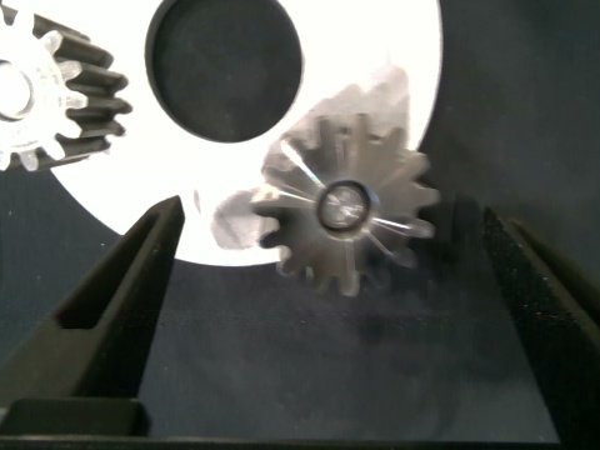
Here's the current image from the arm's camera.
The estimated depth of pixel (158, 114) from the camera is 13.4 centimetres.
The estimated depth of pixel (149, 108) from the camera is 13.3 centimetres.
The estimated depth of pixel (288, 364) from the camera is 16.9 centimetres.
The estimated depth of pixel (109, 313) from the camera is 8.0 centimetres.
